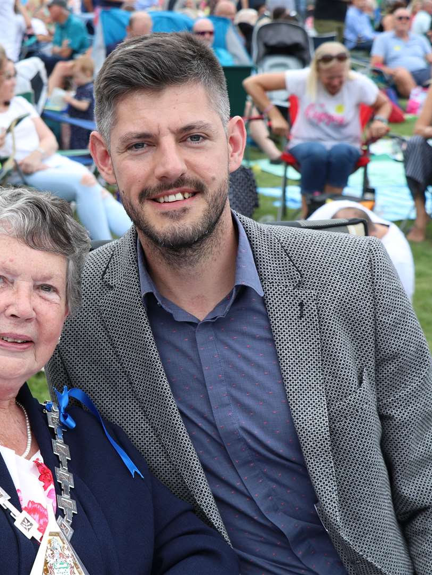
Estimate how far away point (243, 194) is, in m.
5.547
